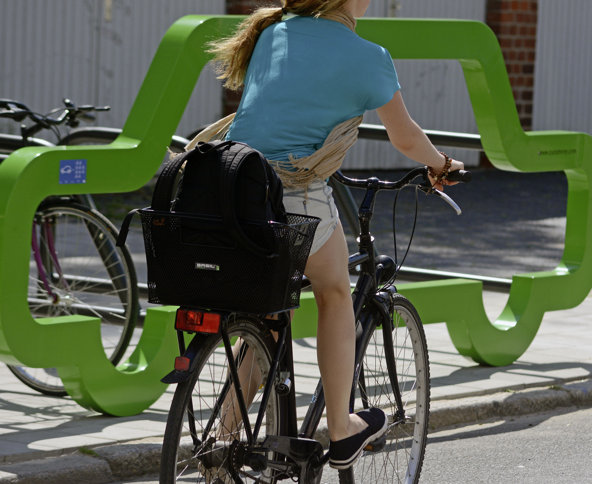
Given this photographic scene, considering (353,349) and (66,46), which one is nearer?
(353,349)

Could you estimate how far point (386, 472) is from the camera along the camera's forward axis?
25.0 feet

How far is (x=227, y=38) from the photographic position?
7650 millimetres

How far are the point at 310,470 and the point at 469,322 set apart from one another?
4.96 metres

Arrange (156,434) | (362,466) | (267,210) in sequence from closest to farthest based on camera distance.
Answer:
(267,210), (362,466), (156,434)

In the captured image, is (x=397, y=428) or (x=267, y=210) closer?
(x=267, y=210)

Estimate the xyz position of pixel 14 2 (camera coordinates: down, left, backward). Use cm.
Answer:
(-239, 281, -2175)

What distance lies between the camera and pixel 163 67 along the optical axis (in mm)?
9255

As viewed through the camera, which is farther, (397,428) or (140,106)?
(140,106)

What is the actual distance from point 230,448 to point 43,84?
16.6m

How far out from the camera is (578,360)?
475 inches

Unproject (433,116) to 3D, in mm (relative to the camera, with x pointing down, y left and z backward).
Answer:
(-1658, -1813, -28750)

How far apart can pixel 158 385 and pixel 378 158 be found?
1849 cm

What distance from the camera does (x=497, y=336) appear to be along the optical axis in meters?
11.7

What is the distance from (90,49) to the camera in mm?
22974

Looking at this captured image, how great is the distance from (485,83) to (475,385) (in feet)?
5.03

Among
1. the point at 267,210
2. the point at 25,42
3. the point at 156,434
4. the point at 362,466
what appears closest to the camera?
the point at 267,210

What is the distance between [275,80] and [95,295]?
4.74m

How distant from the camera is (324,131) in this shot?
6.44 meters

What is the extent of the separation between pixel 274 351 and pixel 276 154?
58 cm

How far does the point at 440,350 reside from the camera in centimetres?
1253

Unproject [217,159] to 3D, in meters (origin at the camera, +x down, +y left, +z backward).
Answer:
(-0.22, 0.21, -5.76)

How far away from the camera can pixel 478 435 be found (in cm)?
990
